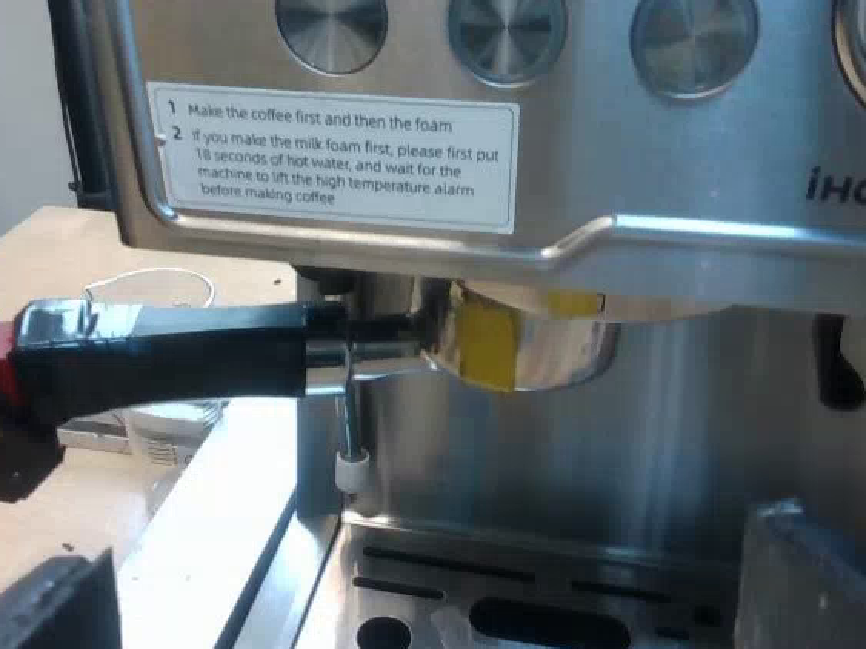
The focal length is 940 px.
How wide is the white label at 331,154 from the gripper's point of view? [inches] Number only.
1.0
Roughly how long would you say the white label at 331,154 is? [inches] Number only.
2.7
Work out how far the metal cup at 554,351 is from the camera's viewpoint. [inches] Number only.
9.4
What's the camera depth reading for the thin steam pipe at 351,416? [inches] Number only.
13.5
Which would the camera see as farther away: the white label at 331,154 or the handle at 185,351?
handle
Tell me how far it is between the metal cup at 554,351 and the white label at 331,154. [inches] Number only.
3.5
